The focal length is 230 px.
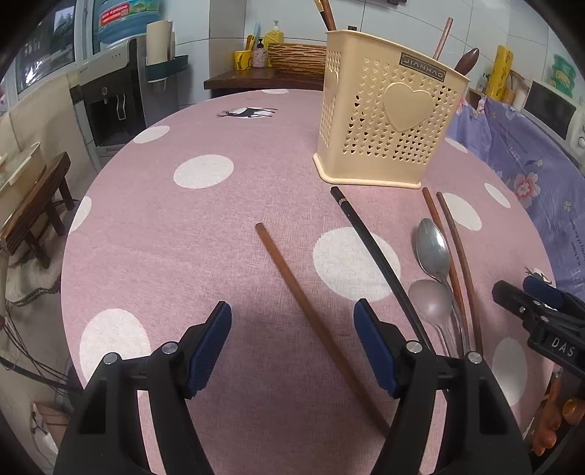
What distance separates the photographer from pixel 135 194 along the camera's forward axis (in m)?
0.198

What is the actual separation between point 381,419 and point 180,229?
20.3cm

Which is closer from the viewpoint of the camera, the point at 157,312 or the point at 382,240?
the point at 157,312

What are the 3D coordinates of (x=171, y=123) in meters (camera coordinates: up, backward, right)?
(0.225, -0.326, -0.225)

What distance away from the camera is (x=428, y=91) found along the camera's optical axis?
0.464 feet

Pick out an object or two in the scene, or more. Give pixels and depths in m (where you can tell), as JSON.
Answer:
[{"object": "water dispenser", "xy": [113, 102]}, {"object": "wooden stool", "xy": [33, 215]}, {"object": "round bench", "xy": [153, 234], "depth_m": 0.167}]

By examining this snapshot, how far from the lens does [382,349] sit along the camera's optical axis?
0.253 ft

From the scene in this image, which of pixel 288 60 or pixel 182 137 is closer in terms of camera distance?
pixel 182 137

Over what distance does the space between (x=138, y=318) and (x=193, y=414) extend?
2.94 inches

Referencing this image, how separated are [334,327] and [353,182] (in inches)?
6.16

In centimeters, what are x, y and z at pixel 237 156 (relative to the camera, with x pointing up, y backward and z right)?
(10.7, -24.9, -6.7)

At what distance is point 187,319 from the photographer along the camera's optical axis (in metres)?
0.127

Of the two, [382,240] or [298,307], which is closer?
[298,307]

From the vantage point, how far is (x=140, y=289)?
0.134 metres

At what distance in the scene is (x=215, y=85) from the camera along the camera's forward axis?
25.41 inches

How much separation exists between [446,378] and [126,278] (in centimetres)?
20.4

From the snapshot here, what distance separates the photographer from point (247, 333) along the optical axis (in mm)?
127

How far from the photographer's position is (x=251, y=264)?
0.518 feet
